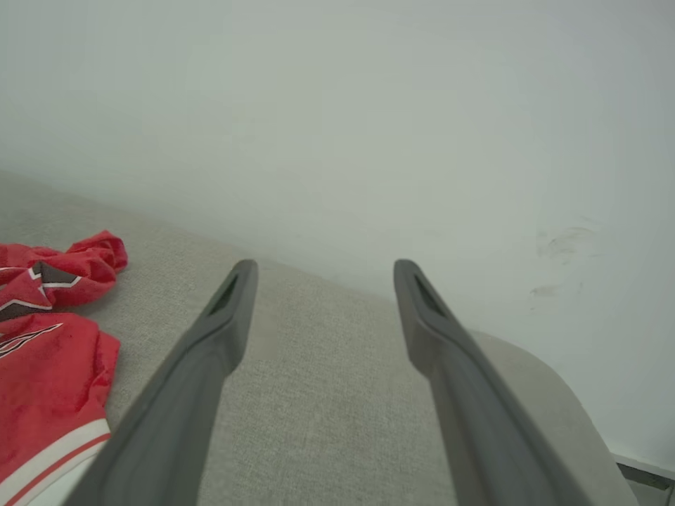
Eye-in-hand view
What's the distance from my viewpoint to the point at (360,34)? I'd estimate 0.489 m.
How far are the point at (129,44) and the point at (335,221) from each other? Somewhere around 0.453 m.
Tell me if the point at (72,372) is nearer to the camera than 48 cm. Yes.
